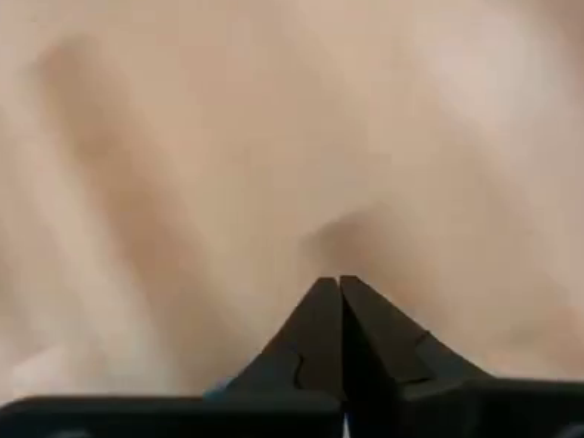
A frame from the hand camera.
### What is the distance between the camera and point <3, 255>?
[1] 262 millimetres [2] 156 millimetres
1

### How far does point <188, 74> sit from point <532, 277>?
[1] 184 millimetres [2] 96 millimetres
1

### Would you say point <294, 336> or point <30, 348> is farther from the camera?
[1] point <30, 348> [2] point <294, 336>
1

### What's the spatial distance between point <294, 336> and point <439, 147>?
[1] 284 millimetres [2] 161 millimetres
2

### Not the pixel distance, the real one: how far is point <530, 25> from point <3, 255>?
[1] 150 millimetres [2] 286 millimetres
2

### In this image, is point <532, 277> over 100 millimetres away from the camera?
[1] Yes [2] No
1

